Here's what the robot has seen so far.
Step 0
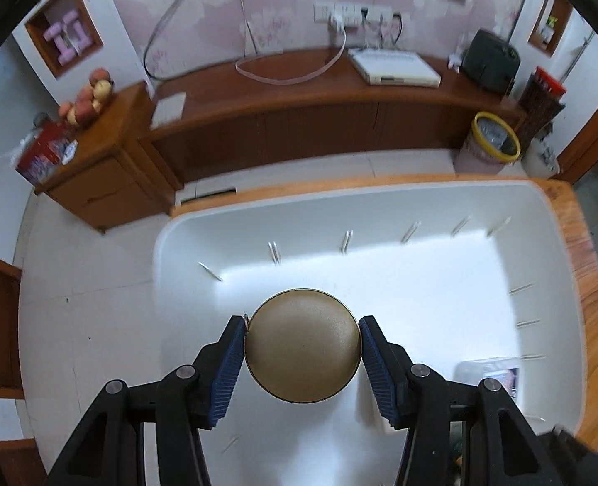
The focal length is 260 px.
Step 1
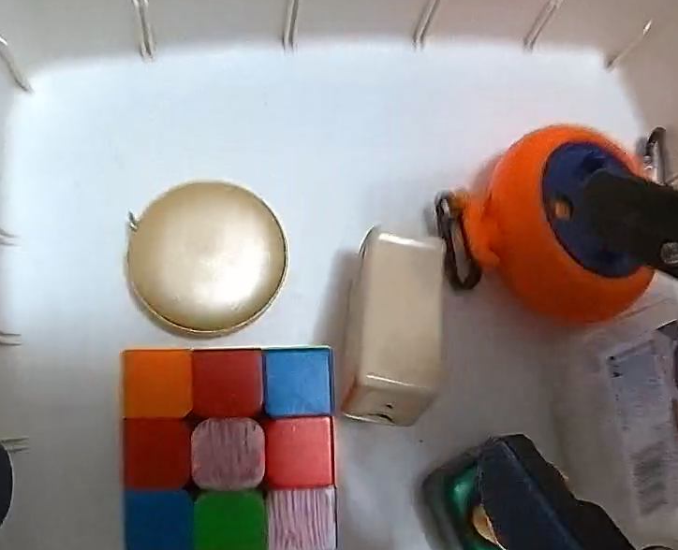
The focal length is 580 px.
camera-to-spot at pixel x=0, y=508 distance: 3 in
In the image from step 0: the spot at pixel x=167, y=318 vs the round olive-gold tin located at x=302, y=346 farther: the spot at pixel x=167, y=318
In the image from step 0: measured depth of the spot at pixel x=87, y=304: 33 in
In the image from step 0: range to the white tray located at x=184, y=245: 6 in
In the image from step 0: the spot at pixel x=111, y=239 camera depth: 38 in
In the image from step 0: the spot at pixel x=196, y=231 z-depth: 6 in
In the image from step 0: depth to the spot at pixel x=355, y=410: 7 in
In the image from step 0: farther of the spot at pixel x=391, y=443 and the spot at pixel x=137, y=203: the spot at pixel x=137, y=203
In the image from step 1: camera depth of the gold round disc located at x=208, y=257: 7 in
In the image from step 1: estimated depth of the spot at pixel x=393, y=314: 7 in
